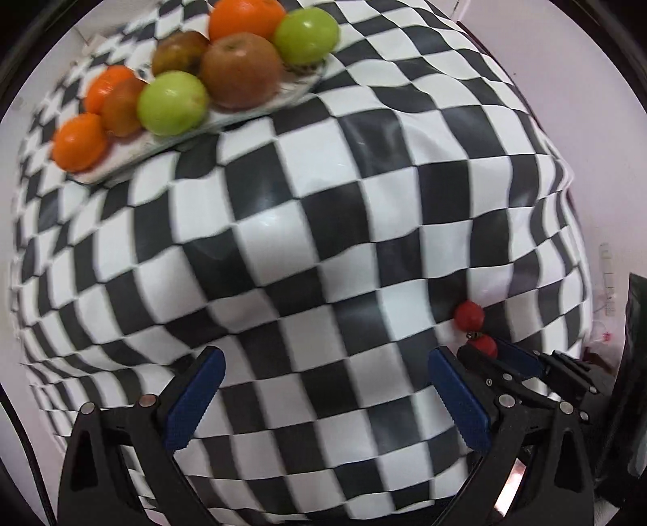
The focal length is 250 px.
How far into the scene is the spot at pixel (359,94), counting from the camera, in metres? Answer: 0.141 metres.
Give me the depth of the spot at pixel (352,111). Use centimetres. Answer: 13.3 centimetres.
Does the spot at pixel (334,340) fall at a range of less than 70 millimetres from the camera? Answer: Nope.
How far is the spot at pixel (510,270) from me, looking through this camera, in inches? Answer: 6.4 inches.
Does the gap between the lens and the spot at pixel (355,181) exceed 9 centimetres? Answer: Yep.
